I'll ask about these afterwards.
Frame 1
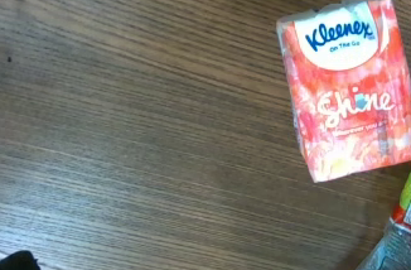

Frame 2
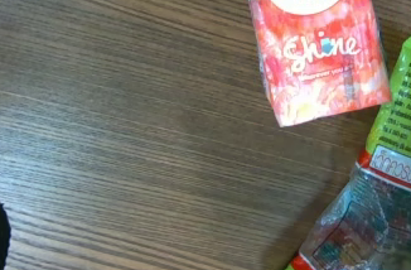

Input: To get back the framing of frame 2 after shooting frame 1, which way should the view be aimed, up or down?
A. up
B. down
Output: B. down
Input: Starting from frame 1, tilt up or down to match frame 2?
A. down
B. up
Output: A. down
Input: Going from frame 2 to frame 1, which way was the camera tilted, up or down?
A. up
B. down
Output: A. up
